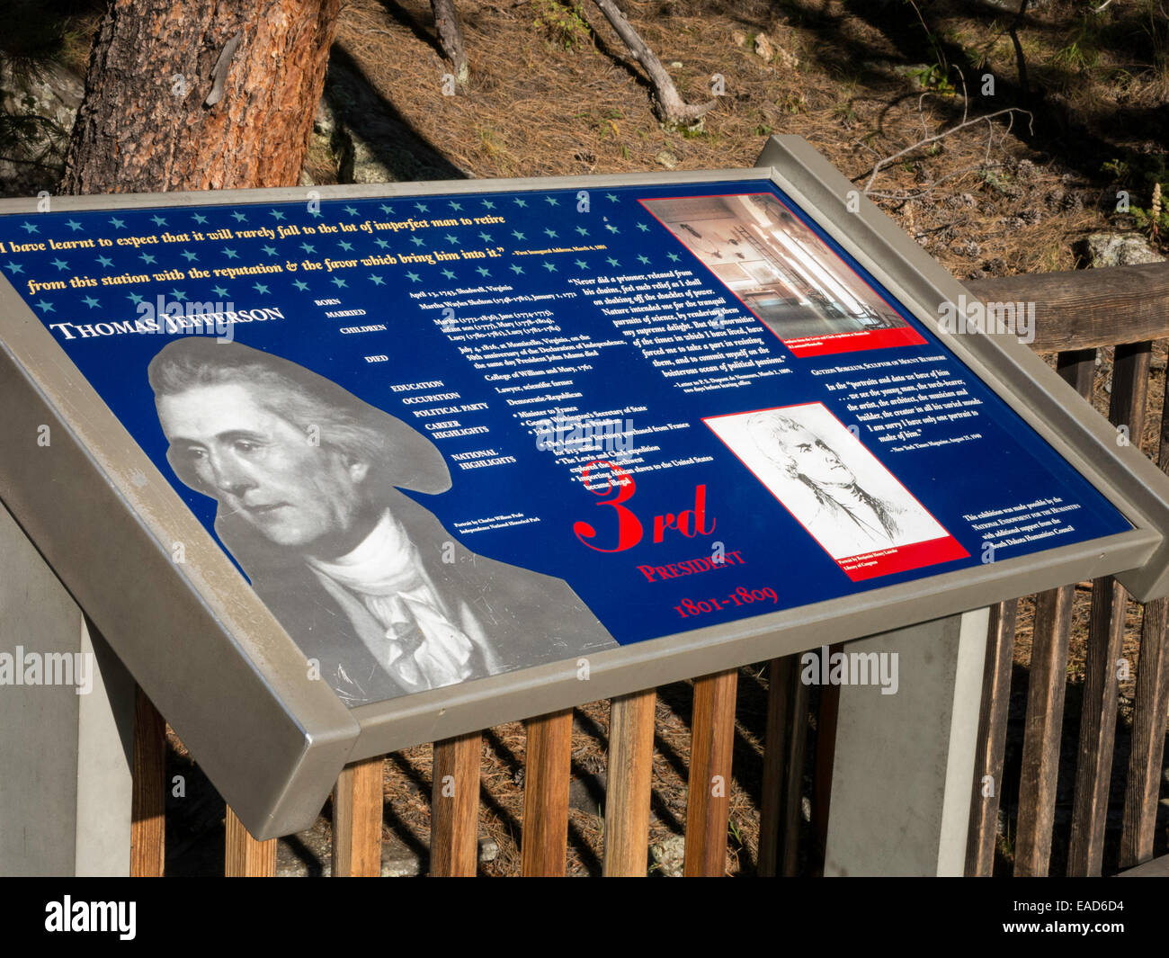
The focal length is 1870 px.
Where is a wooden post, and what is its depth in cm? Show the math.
Pixel: (1105, 647)
Endpoints: (1082, 872), (1133, 343)
Size in the image = √((1133 - 1082)² + (872 - 343)²) = 531 px
True size ≈ 67.9 cm
Depth = focal length · true size / size in the image = 1870 · 67.9 / 531 = 239.1 cm
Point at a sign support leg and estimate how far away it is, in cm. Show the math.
Pixel: (906, 748)
Endpoints: (883, 872), (934, 620)
Size in the image = √((934 - 883)² + (872 - 620)²) = 257 px
True size ≈ 28.7 cm
Depth = focal length · true size / size in the image = 1870 · 28.7 / 257 = 208.8 cm
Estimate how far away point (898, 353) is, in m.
2.002
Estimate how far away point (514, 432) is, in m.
1.701
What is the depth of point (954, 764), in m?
2.044
